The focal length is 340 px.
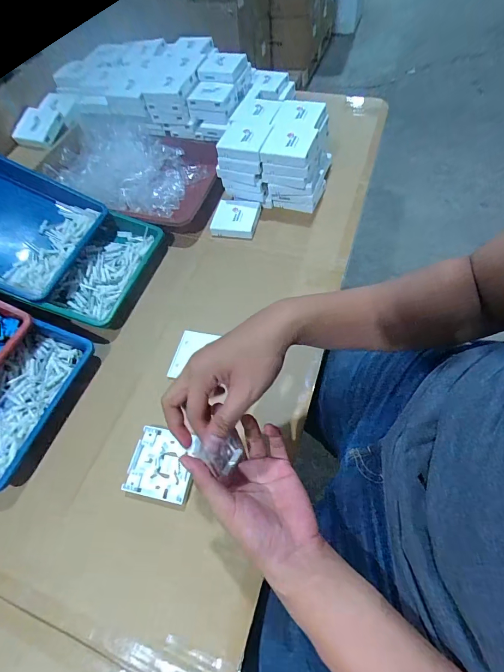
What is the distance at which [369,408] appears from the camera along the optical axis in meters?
0.420

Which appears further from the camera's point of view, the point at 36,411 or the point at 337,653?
the point at 36,411

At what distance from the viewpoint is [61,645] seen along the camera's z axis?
37.6cm

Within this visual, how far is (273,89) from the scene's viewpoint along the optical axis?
2.484 ft

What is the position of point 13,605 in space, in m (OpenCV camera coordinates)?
(-0.283, 0.320, 0.399)

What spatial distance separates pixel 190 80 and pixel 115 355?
587 mm

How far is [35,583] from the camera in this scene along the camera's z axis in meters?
0.409

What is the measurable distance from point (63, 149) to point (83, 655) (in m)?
0.830

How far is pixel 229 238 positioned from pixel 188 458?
0.459 meters

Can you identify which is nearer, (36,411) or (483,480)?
(483,480)

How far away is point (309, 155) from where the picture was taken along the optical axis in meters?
0.587

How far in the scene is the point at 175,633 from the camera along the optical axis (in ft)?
1.227

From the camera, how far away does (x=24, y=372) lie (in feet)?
1.719

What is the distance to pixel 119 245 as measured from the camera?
644 mm

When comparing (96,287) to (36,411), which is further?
(96,287)

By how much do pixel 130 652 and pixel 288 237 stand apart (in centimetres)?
64.0

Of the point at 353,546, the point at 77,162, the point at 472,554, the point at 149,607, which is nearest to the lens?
the point at 472,554

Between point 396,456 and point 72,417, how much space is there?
1.393ft

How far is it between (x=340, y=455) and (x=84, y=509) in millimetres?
342

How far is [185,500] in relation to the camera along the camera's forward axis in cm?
43.2

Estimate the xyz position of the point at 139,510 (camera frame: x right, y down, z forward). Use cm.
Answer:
(-14.6, 22.8, 43.9)

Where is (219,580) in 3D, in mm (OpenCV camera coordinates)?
(-38, 285, 391)

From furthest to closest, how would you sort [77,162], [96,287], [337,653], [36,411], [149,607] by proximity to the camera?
[77,162], [96,287], [36,411], [149,607], [337,653]
